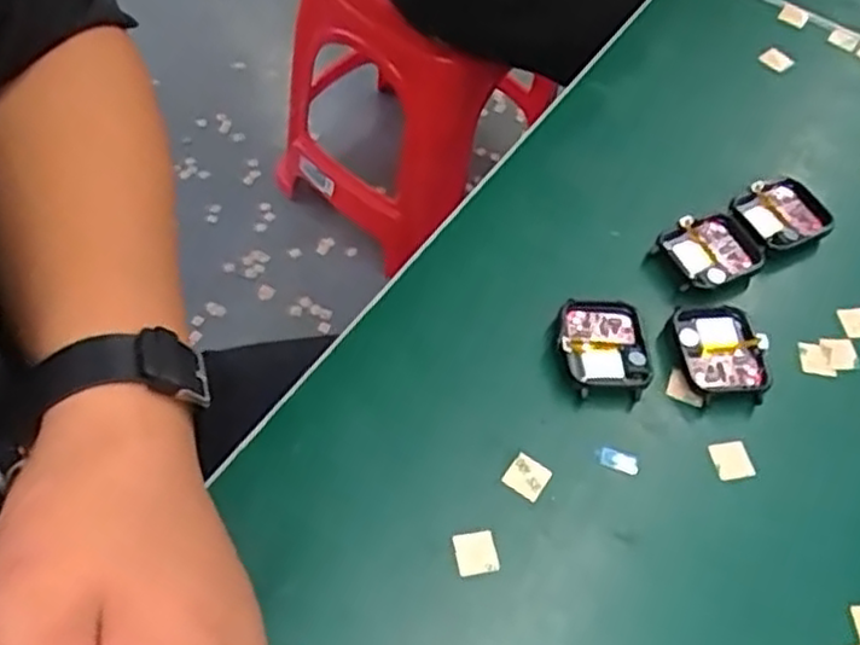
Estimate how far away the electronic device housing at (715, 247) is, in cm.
38.9
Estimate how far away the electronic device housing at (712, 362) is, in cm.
35.8
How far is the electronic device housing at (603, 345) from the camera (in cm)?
35.7
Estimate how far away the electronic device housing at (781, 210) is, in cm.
40.4
